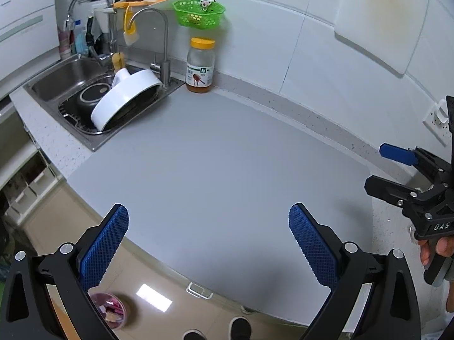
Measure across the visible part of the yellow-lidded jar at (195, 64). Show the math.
Actual span ≈ 8.3 cm
Edges: (186, 63), (214, 67)
Apparent span = sqrt((214 - 186)^2 + (67 - 63)^2) = 28 px
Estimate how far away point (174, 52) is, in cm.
66.0
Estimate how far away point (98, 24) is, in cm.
60.7
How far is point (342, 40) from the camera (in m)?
0.36
